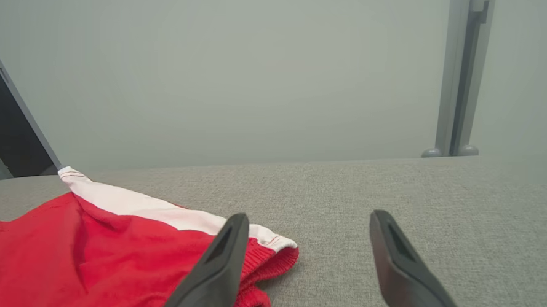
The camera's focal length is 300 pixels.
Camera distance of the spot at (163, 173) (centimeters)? ~42.2cm
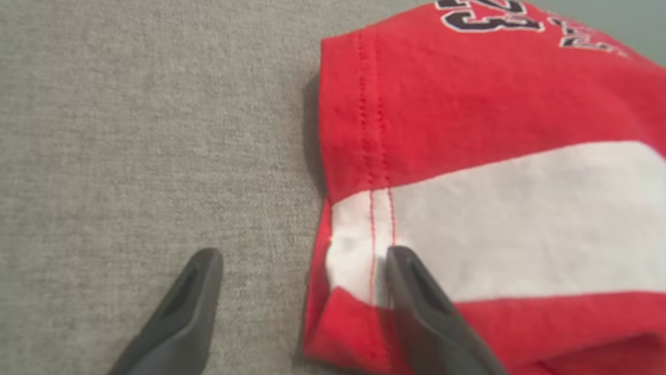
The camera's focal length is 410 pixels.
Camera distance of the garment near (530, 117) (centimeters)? ~11.4cm
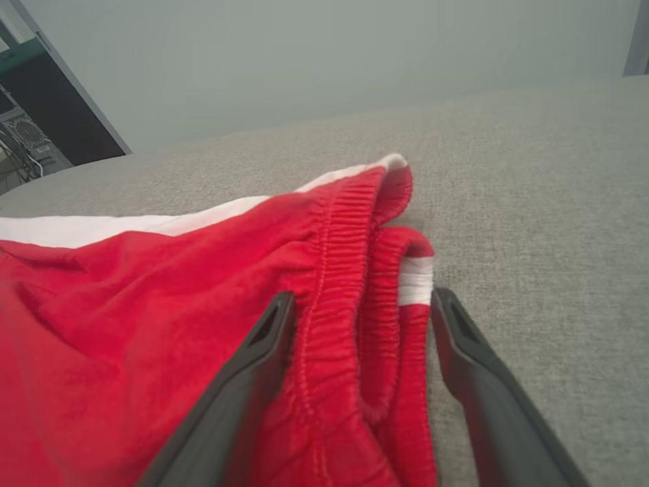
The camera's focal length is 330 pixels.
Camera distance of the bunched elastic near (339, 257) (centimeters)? ~10.7cm
